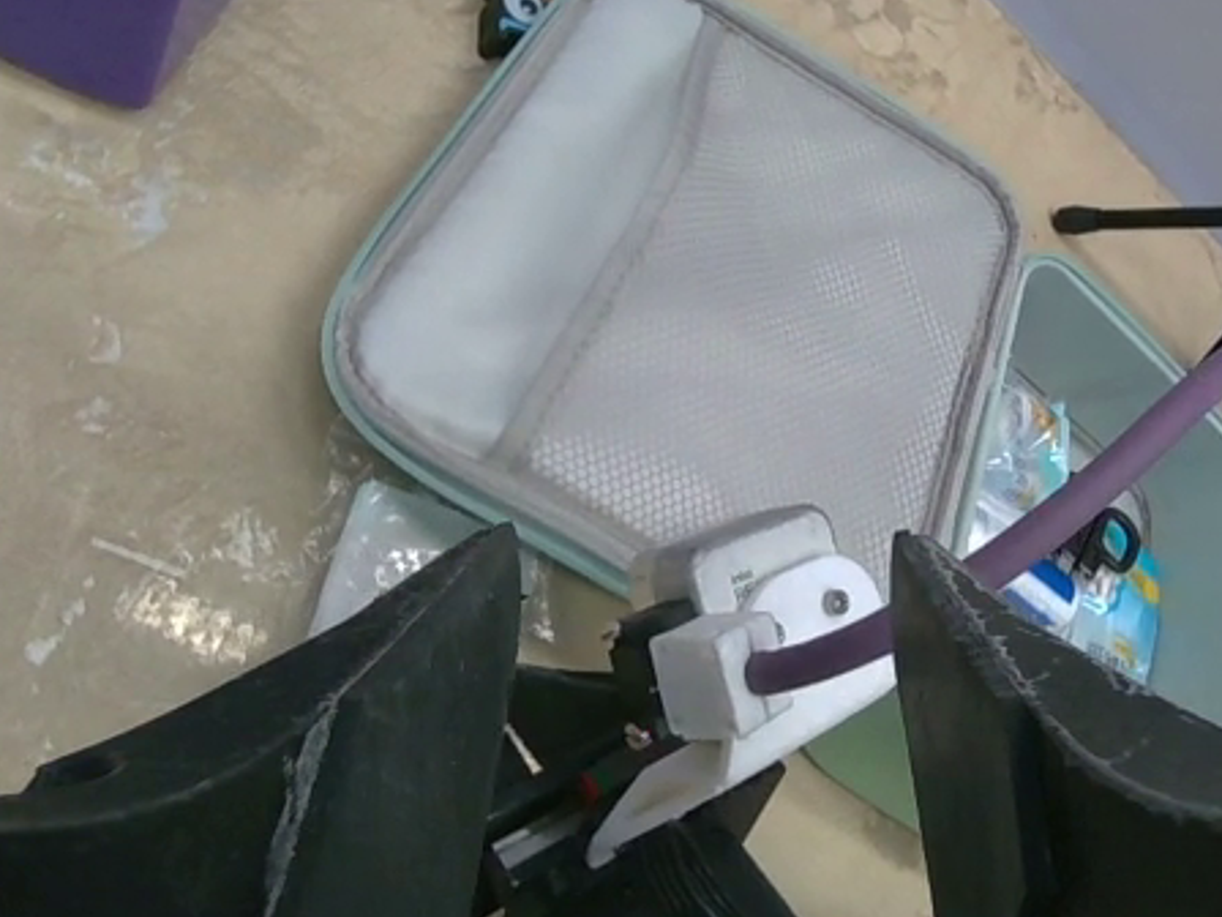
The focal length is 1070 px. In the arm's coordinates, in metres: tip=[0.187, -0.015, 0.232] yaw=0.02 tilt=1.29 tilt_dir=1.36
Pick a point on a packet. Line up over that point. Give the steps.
Packet: pixel (394, 541)
Going straight down, the gripper lands at: (251, 671)
Error right in the image: about 0.038 m
Error up in the image: about 0.044 m
Image right, in the arm's axes = (cos(yaw), sin(yaw)) = (cos(0.02), sin(0.02)) = (1.000, 0.020)
Image up, in the arm's axes = (-sin(yaw), cos(yaw)) = (-0.020, 1.000)
Move = error right * image right + error up * image up = 0.038 * (1.000, 0.020) + 0.044 * (-0.020, 1.000) = (0.037, 0.045) m
Goal = tip + move = (0.187, -0.015) + (0.037, 0.045) = (0.224, 0.030) m
Distance to move = sqrt(0.037^2 + 0.045^2) = 0.058 m
Lined up already (within 0.02 m)? 0.058 >= 0.02, so no
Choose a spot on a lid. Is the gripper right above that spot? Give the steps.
Lid: pixel (694, 255)
Going straight down, the gripper lands at: (251, 671)
Error right in the image: about 0.117 m
Error up in the image: about 0.154 m
Image right, in the arm's axes = (cos(yaw), sin(yaw)) = (cos(0.02), sin(0.02)) = (1.000, 0.020)
Image up, in the arm's axes = (-sin(yaw), cos(yaw)) = (-0.020, 1.000)
Move = error right * image right + error up * image up = 0.117 * (1.000, 0.020) + 0.154 * (-0.020, 1.000) = (0.114, 0.156) m
Goal = tip + move = (0.187, -0.015) + (0.114, 0.156) = (0.301, 0.141) m
Distance to move = sqrt(0.114^2 + 0.156^2) = 0.193 m
Lined up (within 0.02 m)? 0.193 >= 0.02, so no
